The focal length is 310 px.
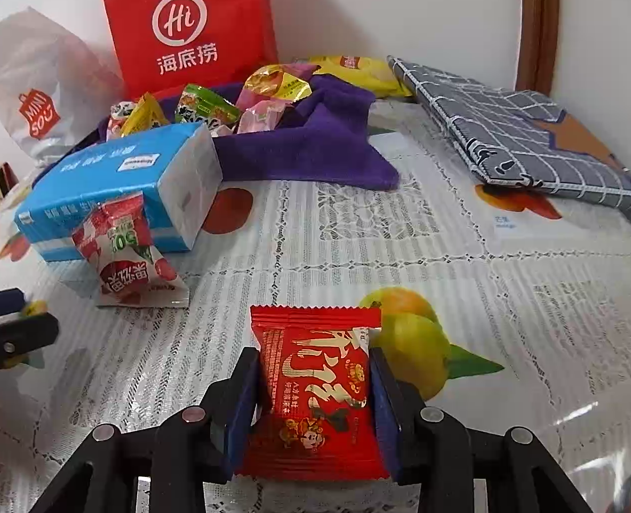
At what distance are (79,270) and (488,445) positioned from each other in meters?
0.253

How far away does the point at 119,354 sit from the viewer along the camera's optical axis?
129 millimetres

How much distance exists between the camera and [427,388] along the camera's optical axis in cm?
11.1

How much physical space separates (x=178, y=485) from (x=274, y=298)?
109mm

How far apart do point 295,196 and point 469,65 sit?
47.7 centimetres

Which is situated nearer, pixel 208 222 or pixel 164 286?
pixel 164 286

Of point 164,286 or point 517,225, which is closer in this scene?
point 164,286

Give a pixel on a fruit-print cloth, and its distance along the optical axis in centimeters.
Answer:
[532, 287], 14.3 centimeters

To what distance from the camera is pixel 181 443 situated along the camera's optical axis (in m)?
0.059

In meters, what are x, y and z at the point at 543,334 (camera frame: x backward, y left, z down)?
(-0.122, -0.116, 0.037)

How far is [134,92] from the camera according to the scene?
363mm

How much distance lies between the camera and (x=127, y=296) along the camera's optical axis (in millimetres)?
155

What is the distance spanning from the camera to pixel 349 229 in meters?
0.186

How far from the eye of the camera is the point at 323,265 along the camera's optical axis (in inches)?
6.53

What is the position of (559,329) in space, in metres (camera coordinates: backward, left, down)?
(-0.122, -0.129, 0.036)

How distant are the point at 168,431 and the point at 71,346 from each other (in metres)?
0.125

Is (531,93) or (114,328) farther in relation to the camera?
(531,93)

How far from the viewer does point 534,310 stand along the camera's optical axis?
13.3 centimetres

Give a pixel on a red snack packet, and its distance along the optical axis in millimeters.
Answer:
(317, 388), 95 millimeters

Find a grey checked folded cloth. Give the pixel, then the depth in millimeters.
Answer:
(522, 137), 252 millimeters
